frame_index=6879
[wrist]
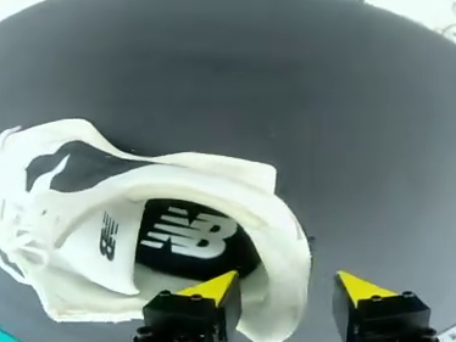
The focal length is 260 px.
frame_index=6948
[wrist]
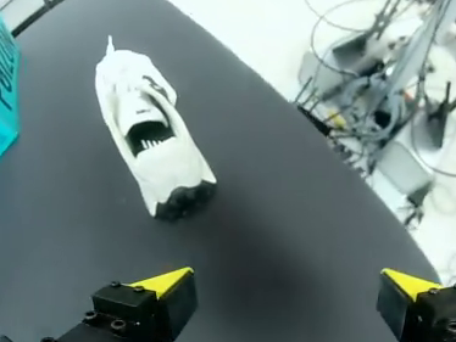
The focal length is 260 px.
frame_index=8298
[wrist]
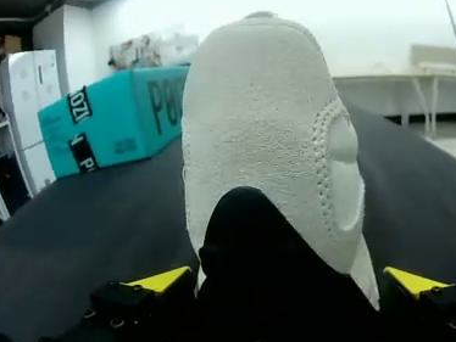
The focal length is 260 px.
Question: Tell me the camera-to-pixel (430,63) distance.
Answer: 230.3 cm

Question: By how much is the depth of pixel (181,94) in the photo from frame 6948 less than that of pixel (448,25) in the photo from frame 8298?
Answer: 167.3 cm

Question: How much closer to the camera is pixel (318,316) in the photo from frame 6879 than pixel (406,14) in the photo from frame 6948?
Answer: 153.4 cm

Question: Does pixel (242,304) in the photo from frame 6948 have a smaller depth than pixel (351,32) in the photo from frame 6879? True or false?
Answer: False

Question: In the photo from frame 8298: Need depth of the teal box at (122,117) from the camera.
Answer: 41.4 cm

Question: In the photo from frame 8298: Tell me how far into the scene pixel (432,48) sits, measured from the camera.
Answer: 223.6 cm

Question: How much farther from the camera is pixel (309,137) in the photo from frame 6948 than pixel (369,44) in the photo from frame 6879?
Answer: 17.3 cm

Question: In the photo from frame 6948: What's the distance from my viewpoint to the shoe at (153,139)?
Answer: 27.1 cm

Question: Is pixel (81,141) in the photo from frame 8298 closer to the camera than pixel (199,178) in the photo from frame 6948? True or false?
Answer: False

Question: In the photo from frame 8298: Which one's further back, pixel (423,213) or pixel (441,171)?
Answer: Pixel (441,171)

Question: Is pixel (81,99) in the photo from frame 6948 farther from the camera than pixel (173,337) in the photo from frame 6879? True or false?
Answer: True

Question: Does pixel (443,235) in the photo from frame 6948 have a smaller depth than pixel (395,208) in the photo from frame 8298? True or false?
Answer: False

